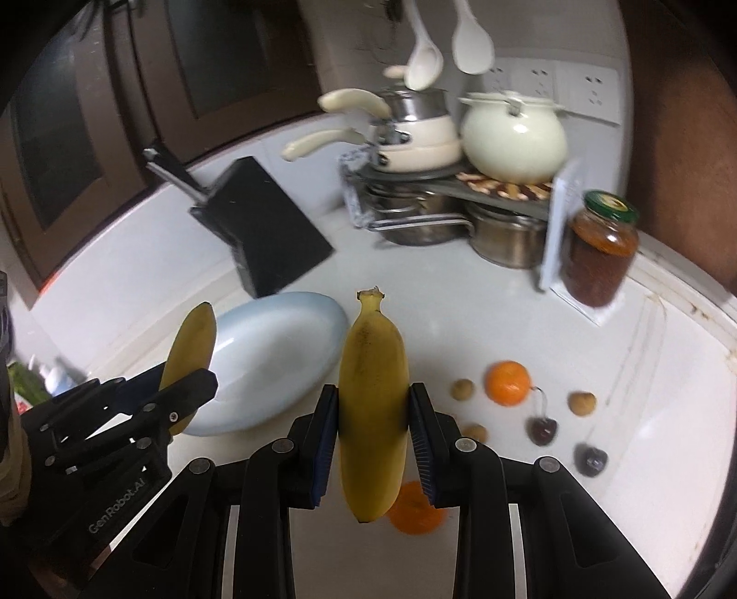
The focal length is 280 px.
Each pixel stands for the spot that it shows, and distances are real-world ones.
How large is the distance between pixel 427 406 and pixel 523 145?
0.35 meters

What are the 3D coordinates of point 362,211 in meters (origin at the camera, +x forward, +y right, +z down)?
(0.558, -0.022, -0.217)

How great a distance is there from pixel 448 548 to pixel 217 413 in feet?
1.00

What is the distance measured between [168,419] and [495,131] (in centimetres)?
42.1

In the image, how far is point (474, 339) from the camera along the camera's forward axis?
1.075 ft

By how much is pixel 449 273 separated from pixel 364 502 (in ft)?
1.24

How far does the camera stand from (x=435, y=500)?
0.215ft

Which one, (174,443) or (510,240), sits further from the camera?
(510,240)

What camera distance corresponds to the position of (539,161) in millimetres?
281

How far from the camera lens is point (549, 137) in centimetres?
25.8

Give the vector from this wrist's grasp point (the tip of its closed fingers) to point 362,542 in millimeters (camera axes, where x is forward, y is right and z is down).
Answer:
(61, -10, 159)

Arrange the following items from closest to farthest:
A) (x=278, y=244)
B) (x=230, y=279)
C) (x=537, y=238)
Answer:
1. (x=537, y=238)
2. (x=278, y=244)
3. (x=230, y=279)

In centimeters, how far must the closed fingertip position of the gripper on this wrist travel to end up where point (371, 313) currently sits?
3.8

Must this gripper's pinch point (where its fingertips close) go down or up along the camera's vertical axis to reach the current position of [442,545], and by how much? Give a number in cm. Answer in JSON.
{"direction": "down", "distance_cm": 15.5}

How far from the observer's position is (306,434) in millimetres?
86

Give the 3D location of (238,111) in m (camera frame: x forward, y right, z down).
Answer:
(0.406, -0.265, -0.406)

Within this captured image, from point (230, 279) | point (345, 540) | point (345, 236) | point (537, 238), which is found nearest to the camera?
point (345, 540)

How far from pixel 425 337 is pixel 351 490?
0.26 metres

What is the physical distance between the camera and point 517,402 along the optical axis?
242mm

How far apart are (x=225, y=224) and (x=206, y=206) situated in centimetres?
4.1

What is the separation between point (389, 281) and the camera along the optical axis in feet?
1.44

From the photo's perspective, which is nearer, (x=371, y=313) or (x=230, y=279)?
(x=371, y=313)

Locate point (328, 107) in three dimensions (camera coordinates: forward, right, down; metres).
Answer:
(0.256, -0.050, -0.238)

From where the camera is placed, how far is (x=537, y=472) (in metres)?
0.06

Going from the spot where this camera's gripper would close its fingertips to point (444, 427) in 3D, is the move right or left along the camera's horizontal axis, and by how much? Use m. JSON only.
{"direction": "right", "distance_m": 0.023}

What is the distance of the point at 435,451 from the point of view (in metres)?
0.08

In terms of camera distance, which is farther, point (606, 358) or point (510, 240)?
point (510, 240)
